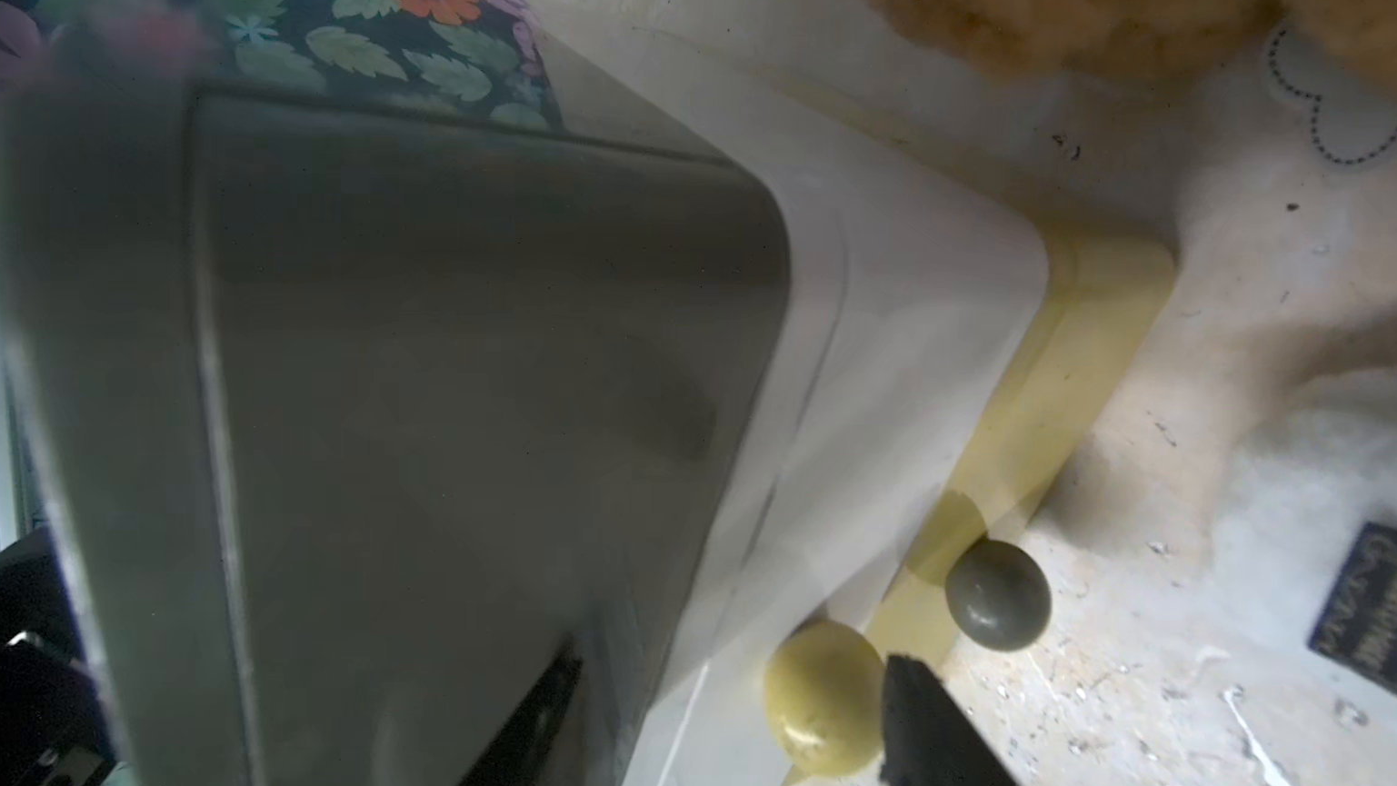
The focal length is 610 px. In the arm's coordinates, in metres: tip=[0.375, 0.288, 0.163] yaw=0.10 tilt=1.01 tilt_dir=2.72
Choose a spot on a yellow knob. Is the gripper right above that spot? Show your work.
Yellow knob: at (826, 665)
Where the gripper would land: (1131, 523)
Error right in the image ≈ -0.014 m
Error up in the image ≈ -0.013 m
Image right, in the arm's axes = (cos(yaw), sin(yaw)) = (cos(0.10), sin(0.10)) = (0.995, 0.100)
Image up, in the arm's axes = (-sin(yaw), cos(yaw)) = (-0.100, 0.995)
Move = error right × image right + error up × image up = -0.014 × (0.995, 0.100) + (-0.013) × (-0.100, 0.995) = (-0.013, -0.014) m
Target = tip + move = (0.375, 0.288) + (-0.013, -0.014) = (0.362, 0.274) m
Distance to move = √((-0.013)² + (-0.014)²) = 0.019 m
Lined up (within 0.02 m)? 0.019 < 0.02, so yes
